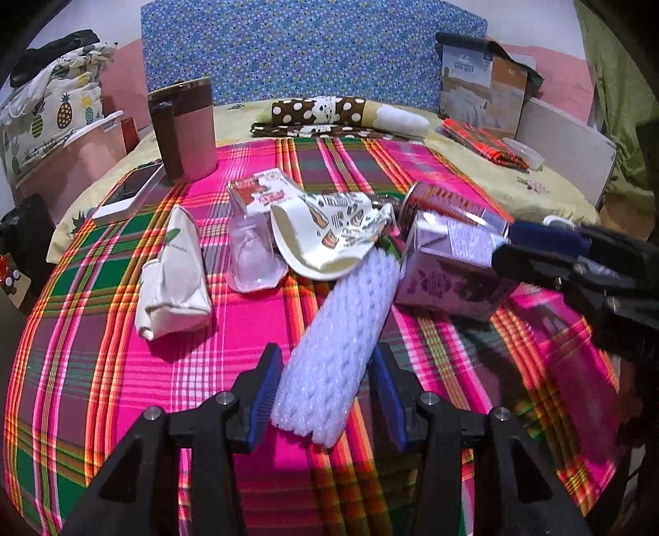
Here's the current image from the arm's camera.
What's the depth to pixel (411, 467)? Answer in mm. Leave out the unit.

94

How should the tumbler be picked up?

Grip its sides and keep it upright.

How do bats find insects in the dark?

Many bats use echolocation, making calls and listening for the echoes.

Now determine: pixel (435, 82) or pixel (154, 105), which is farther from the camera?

pixel (435, 82)

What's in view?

Tumbler, phone, bubble wrap, can, purple box, crumpled paper items, plastic cup, cloths, grippers

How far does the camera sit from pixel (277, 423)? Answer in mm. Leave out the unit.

97

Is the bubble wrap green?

No, it's whitish and translucent.

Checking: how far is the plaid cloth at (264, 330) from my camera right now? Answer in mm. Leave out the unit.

144

